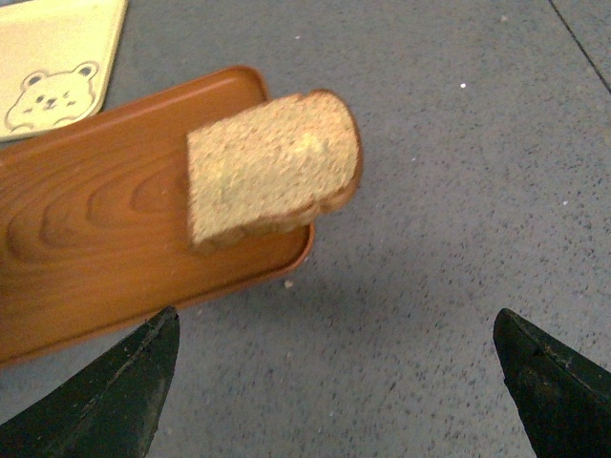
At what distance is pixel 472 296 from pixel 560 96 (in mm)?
191

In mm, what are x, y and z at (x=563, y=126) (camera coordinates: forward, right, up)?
(299, 205, 85)

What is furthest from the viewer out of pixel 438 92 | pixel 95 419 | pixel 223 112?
pixel 223 112

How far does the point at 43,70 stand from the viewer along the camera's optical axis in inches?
17.38

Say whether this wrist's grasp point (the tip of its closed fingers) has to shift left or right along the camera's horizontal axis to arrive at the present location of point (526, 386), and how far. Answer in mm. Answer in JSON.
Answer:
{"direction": "right", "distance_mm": 43}

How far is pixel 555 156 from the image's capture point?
0.952ft

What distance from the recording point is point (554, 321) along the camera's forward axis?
24.5 cm

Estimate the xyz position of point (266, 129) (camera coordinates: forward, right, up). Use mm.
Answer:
(307, -31, 84)

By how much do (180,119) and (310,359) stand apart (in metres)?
0.257

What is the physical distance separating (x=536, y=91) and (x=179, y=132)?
31.8 cm

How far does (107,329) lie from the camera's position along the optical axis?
0.292 meters

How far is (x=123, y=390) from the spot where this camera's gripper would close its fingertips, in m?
0.052

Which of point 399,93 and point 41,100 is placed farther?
point 41,100

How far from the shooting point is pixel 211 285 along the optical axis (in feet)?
0.961

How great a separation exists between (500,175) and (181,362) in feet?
0.911

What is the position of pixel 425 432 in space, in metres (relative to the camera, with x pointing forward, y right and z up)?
(0.232, 0.073, -0.123)

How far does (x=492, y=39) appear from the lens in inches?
13.72

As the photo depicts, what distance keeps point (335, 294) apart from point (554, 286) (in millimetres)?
147

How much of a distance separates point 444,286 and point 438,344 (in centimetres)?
4.0

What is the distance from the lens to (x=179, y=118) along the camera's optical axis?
370 mm

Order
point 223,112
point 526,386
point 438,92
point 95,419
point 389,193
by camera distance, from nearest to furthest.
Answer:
point 95,419
point 526,386
point 389,193
point 438,92
point 223,112

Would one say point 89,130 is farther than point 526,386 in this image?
Yes

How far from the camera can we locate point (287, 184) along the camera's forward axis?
0.925ft

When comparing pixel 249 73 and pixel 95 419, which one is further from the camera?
pixel 249 73

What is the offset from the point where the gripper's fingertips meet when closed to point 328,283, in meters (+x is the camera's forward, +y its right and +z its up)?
(0.179, 0.009, -0.015)

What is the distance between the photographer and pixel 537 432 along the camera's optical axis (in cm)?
8.4

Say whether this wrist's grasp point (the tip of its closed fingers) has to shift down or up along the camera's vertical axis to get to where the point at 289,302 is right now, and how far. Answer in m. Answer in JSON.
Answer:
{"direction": "down", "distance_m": 0.028}
